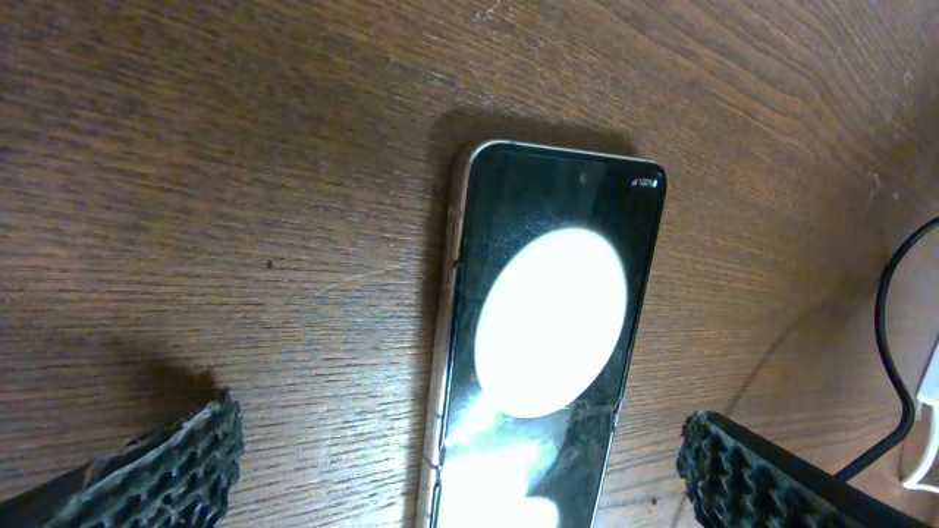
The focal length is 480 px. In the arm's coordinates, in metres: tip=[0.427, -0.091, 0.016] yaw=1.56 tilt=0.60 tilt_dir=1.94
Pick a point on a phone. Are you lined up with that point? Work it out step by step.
Phone: at (555, 207)
Spot straight below the gripper: (402, 373)
Gap right in the image ≈ 0.040 m
Gap up in the image ≈ 0.040 m
Image right, in the arm's axes = (cos(yaw), sin(yaw)) = (cos(1.56), sin(1.56)) = (0.011, 1.000)
Image up, in the arm's axes = (-sin(yaw), cos(yaw)) = (-1.000, 0.011)
Move = gap right × image right + gap up × image up = 0.040 × (0.011, 1.000) + 0.040 × (-1.000, 0.011) = (-0.040, 0.040) m
Goal = tip + move = (0.427, -0.091) + (-0.040, 0.040) = (0.387, -0.051) m
Length of the move = √((-0.040)² + 0.040²) = 0.057 m
Lined up (within 0.02 m)? 0.057 ≥ 0.02, so no
